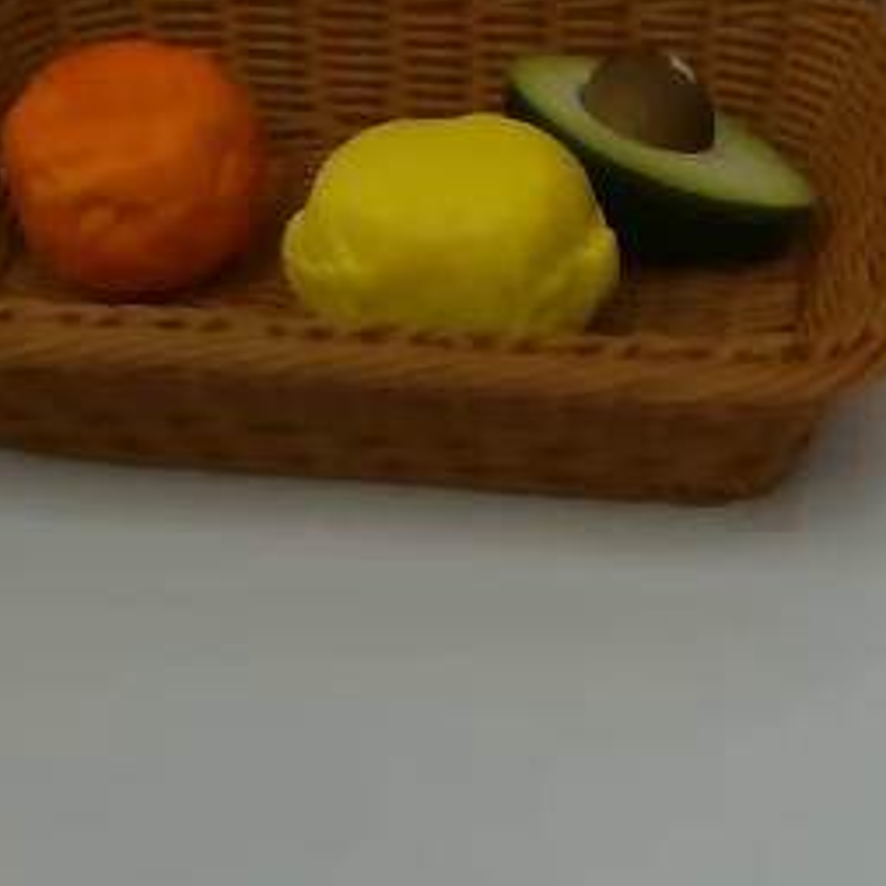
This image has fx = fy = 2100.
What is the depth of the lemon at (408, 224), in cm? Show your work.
Actual size: about 8.1 cm
Opposite edges: (292, 224), (604, 224)
Size in pixels = 604 - 292 = 312 px
Depth = focal length * actual size / size in pixels = 2100 * 8.1 / 312 = 54.5 cm
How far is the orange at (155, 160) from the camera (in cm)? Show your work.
Actual size: about 7.1 cm
Opposite edges: (14, 203), (262, 129)
Size in pixels = sqrt((262 - 14)^2 + (203 - 129)^2) = 259 px
Depth = focal length * actual size / size in pixels = 2100 * 7.1 / 259 = 57.6 cm
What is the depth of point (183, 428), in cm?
54.7
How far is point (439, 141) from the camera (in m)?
0.546
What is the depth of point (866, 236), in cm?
55.1
